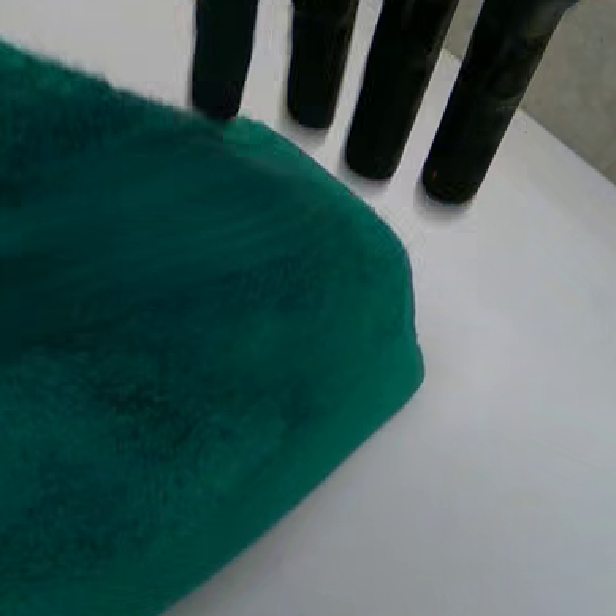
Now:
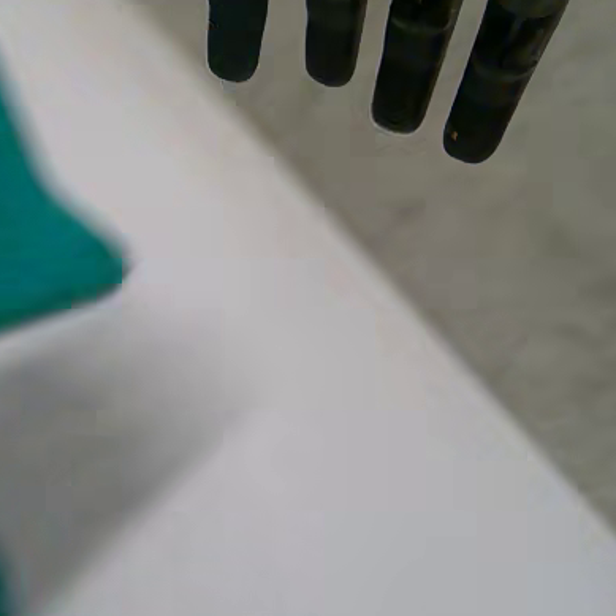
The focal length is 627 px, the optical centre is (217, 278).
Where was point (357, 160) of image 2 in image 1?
out of view
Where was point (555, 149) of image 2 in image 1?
out of view
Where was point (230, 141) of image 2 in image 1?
[592, 200]
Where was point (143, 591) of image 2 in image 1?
out of view
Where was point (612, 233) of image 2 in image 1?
out of view
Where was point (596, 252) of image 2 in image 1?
out of view
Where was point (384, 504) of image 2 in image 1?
out of view
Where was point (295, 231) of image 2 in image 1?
out of view
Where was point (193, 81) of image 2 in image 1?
[529, 130]
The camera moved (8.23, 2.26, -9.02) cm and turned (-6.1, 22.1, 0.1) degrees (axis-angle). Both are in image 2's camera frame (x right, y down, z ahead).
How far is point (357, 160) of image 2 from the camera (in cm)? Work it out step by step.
Same point in image 1: out of view, so can't triangulate
Depth by eye: about 68.9 cm
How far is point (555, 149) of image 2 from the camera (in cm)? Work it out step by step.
Same point in image 1: out of view, so can't triangulate
Depth by eye: about 59.5 cm
